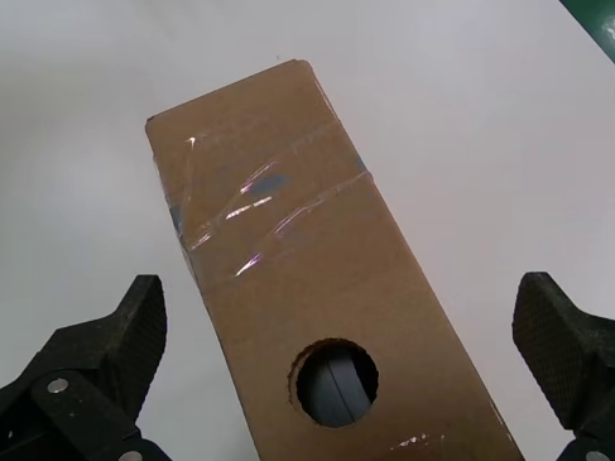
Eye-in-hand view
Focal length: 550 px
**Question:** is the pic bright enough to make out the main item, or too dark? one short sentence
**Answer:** It's bright enough to make out the main item clearly.

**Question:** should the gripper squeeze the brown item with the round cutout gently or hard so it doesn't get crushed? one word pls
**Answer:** Gently

**Question:** Need depth of the point at [302, 20] from the camera. [cm]
**Answer:** The depth at the point at [302, 20] is 50.8 centimetres.

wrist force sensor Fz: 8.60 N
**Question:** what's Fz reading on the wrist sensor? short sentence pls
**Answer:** The wrist force sensor reads 8.60 N on Fz.

**Question:** The spot @ [22, 144] — depth? [cm]
**Answer:** The spot @ [22, 144] is at a depth of 46.9 centimetres.

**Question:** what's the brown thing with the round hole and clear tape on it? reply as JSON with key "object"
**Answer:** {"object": "cardboard box"}

